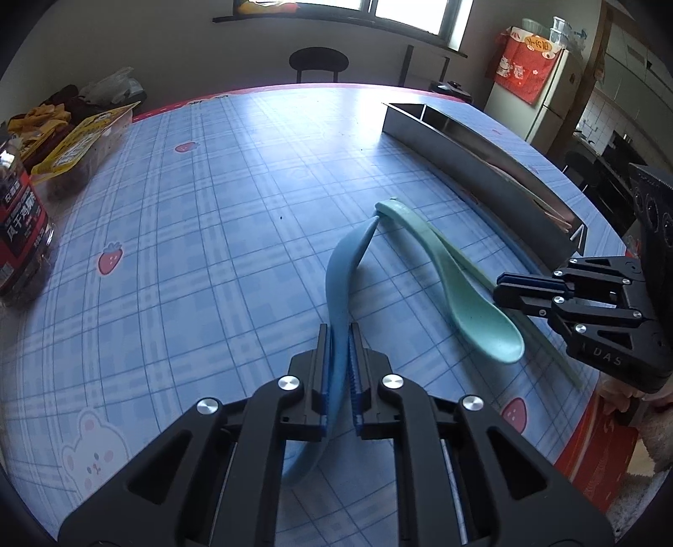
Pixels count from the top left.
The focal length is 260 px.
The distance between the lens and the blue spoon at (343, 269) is 12 cm.
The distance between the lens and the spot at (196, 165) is 21 cm.
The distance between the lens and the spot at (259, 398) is 7 cm.
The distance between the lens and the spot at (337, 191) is 21 cm.
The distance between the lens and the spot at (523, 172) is 24 cm.
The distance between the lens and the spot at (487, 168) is 21 cm.
